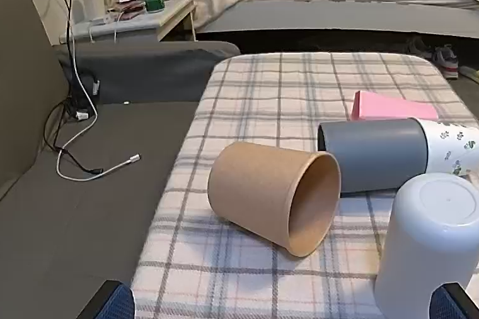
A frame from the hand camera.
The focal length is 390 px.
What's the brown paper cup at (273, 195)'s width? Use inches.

3.0 in.

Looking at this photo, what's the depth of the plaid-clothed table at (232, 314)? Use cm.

28.6 cm.

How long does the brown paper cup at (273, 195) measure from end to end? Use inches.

4.7 in.

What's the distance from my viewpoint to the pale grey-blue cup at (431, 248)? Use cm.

21.8 cm.

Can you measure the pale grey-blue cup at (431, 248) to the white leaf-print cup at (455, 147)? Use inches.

7.2 in.

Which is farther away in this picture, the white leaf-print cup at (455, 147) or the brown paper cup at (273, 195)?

The white leaf-print cup.

